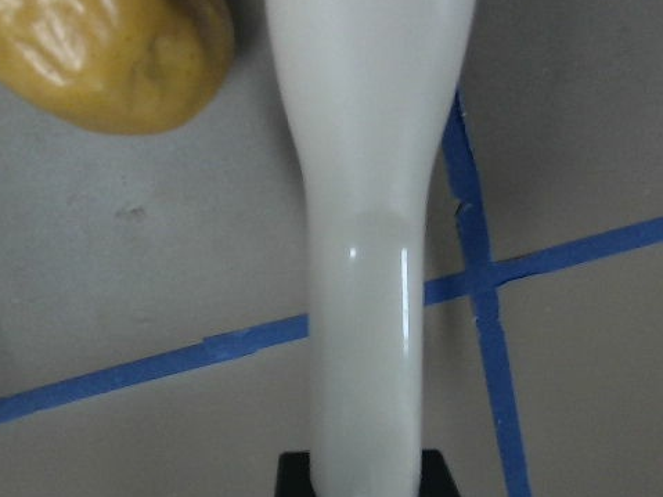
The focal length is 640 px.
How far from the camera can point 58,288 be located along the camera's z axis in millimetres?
215

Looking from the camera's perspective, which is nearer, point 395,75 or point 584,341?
point 395,75

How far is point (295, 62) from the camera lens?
12.0 cm

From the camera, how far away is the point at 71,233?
207 mm

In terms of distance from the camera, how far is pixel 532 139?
0.692 ft

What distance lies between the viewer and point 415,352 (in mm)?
131

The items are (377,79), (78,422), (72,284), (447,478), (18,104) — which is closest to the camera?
(377,79)

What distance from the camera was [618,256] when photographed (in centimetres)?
23.2

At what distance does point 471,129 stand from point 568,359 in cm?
10.2

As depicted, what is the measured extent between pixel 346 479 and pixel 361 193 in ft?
0.19

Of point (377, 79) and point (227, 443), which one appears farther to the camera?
point (227, 443)

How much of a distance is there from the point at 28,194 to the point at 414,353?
13.8cm

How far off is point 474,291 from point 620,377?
7.5cm

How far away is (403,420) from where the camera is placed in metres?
0.13

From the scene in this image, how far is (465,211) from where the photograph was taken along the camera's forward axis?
21.9 cm

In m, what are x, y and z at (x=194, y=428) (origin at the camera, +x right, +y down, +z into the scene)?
(-0.052, 0.069, 0.243)

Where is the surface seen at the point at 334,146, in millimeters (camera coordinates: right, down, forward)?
(1, -19, 121)

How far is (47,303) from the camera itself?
216mm

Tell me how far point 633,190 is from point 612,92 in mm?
36

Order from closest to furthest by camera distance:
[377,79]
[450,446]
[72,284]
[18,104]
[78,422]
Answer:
[377,79] < [18,104] < [72,284] < [78,422] < [450,446]

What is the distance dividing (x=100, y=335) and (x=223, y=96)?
0.10 metres

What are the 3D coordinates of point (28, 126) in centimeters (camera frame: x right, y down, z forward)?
(-9.2, -3.7, 19.2)
